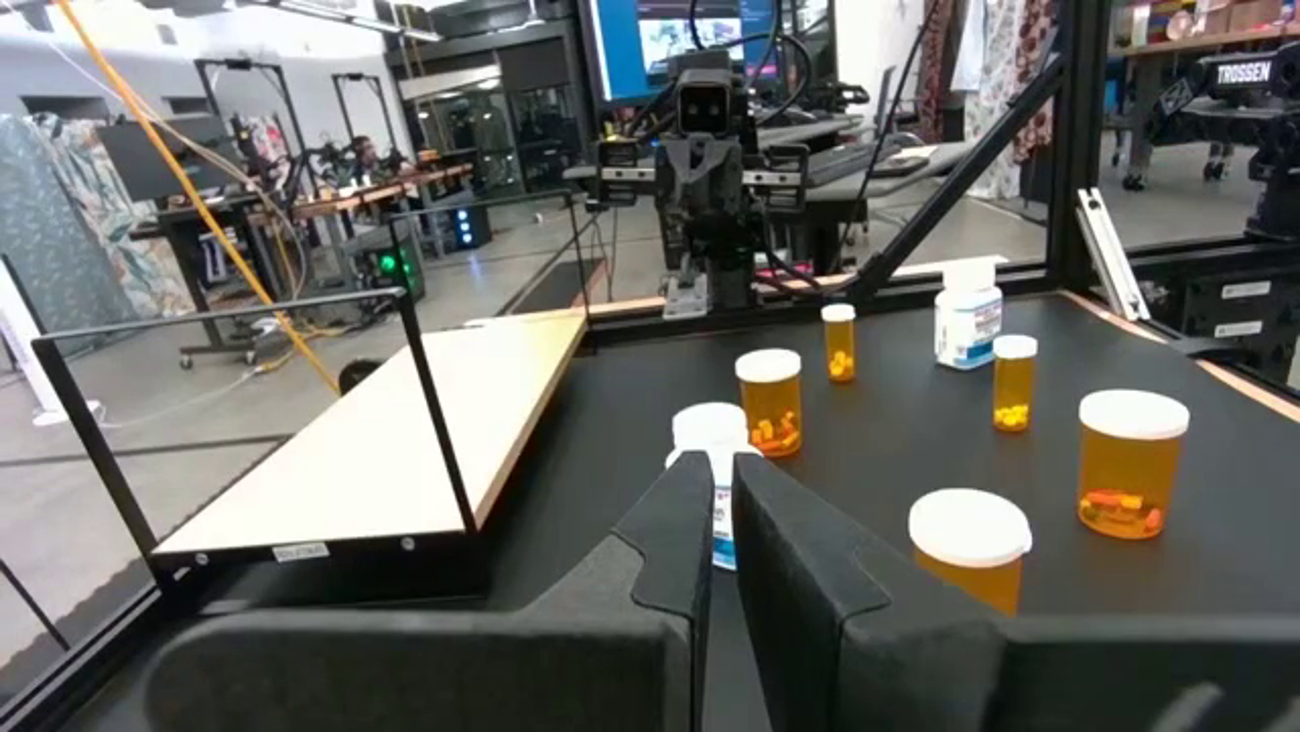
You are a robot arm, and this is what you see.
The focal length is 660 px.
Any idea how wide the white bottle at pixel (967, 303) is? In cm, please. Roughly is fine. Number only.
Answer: 5
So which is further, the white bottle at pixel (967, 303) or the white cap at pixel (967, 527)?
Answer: white bottle
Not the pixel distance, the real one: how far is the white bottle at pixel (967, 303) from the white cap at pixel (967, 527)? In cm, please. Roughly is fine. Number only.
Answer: 32
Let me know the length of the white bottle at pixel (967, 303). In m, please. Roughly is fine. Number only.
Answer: 0.09
